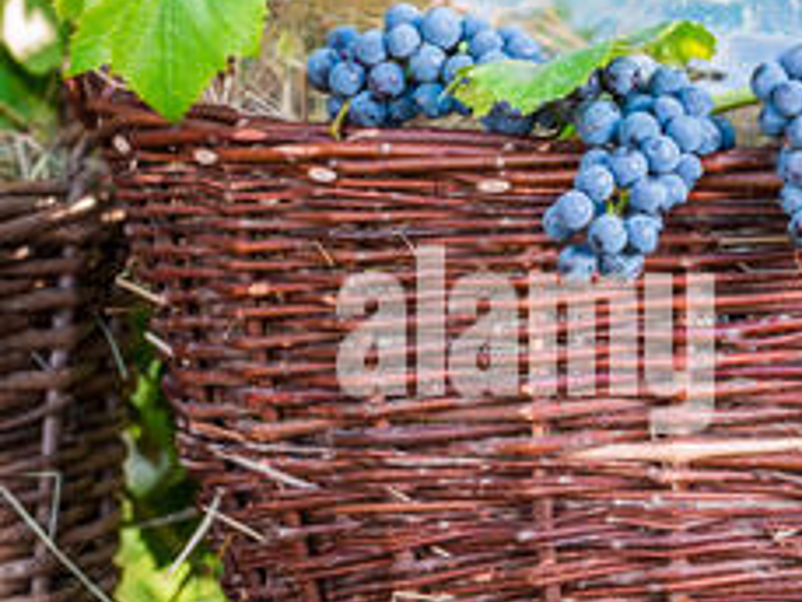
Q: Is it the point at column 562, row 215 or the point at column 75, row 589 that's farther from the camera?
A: point at column 75, row 589
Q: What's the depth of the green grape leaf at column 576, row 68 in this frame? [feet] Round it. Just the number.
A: 4
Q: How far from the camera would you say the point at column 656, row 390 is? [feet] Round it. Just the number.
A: 4
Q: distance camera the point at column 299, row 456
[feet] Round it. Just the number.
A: 4
